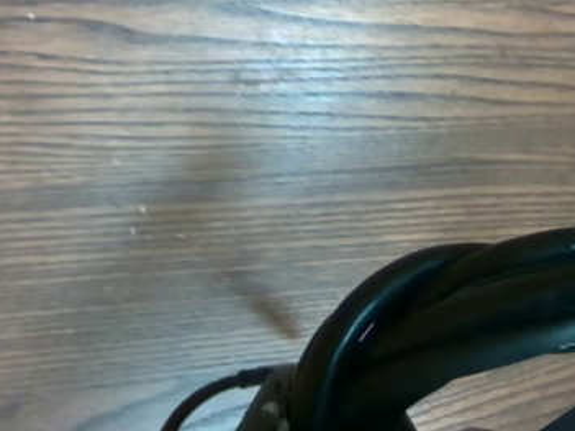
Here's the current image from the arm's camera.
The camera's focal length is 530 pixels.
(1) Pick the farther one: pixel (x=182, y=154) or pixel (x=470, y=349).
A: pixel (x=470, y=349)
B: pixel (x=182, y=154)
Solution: B
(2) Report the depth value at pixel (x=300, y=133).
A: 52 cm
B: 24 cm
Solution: B
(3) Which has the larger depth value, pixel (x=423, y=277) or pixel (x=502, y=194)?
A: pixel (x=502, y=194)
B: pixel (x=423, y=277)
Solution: A
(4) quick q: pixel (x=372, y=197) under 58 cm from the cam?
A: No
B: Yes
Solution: B
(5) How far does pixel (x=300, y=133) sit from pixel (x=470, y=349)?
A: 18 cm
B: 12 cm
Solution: A
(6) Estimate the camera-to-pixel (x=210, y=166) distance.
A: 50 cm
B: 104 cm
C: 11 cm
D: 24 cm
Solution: D
